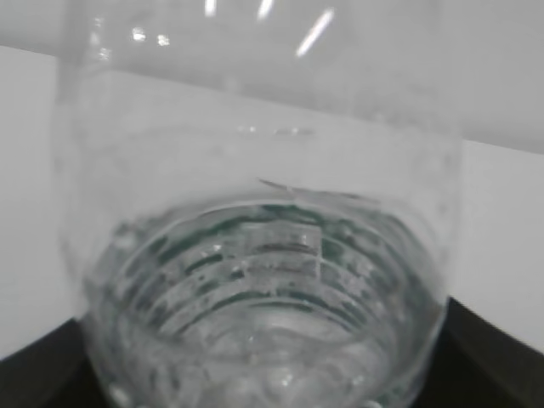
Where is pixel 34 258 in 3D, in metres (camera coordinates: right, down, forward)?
(-0.118, 0.035, 0.208)

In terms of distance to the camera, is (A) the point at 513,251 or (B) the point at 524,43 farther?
(B) the point at 524,43

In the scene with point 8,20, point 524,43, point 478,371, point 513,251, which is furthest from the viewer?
point 8,20

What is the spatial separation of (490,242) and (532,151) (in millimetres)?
141

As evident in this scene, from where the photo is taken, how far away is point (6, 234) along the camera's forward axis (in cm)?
22.4

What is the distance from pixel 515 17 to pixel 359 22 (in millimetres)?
107

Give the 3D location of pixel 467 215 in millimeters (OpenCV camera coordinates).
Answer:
(107, 15, 232)

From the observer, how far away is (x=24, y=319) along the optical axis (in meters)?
0.177

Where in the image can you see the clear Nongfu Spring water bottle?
(272, 254)

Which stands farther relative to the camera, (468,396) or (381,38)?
(381,38)

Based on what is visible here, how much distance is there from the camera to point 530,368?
0.225 ft

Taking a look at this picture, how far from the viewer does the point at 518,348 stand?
0.075 m

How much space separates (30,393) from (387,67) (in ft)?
1.068

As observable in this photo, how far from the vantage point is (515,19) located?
0.278m

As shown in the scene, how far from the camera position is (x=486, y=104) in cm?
31.4

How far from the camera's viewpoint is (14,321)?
0.578ft

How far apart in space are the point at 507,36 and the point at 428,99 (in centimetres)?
6.7

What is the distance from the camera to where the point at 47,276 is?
0.649 feet
